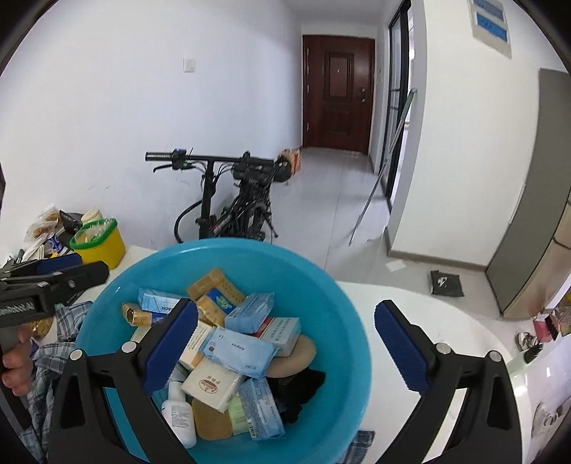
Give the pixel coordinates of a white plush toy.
I can't find the white plush toy in this picture.
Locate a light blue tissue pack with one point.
(239, 352)
